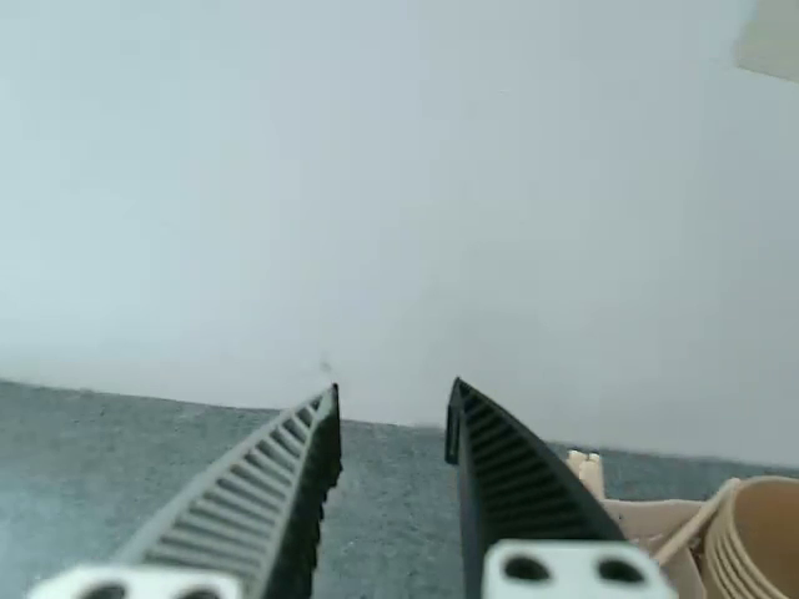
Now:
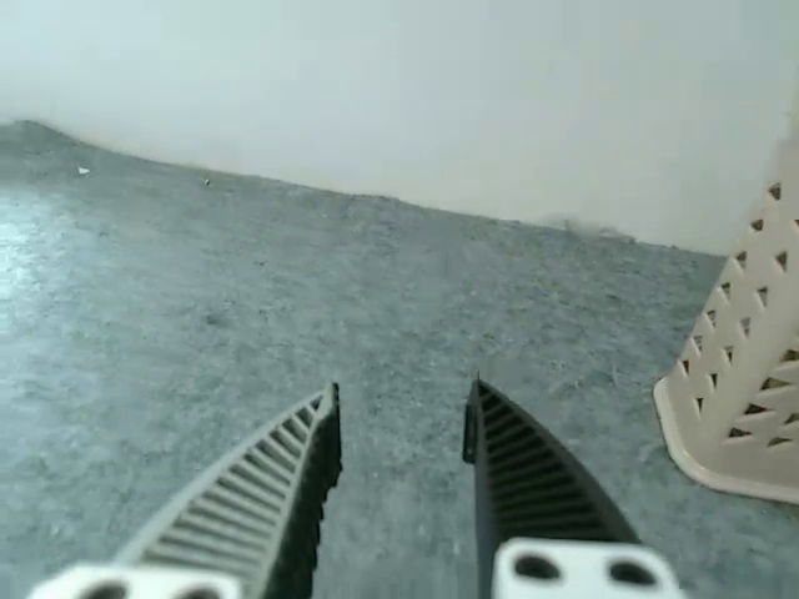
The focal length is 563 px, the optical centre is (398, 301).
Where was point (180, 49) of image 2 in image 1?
[52, 299]
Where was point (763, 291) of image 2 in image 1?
out of view
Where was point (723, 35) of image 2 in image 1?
[523, 291]
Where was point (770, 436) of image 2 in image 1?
out of view
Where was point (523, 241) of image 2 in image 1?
[383, 443]
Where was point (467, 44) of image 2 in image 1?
[318, 296]
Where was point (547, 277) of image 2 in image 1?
[401, 489]
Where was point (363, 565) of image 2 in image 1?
out of view
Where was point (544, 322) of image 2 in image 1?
[396, 549]
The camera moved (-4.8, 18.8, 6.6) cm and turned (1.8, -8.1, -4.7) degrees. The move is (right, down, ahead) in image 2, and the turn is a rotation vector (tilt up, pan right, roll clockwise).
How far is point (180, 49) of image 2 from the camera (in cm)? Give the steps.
Same point in image 1: (52, 299)
Lens distortion: small
Corrected for the turn = (52, 299) rotated by (-1.8, 8.1, 4.7) degrees = (154, 293)
Shift in y = 293 - 49 = 244 px
Pixels from centre = 293 - 301 = -8 px
Depth = (focal length * move down - pixels from centre * move ahead) / shift = (563 * 18.8 - (-8) * 6.6) / 244 = (10584.4 - (-52.8)) / 244 = 10637.2 / 244 = 43.6 cm
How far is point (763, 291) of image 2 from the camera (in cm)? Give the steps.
Same point in image 1: out of view, so can't triangulate
Depth ~ 23.3 cm
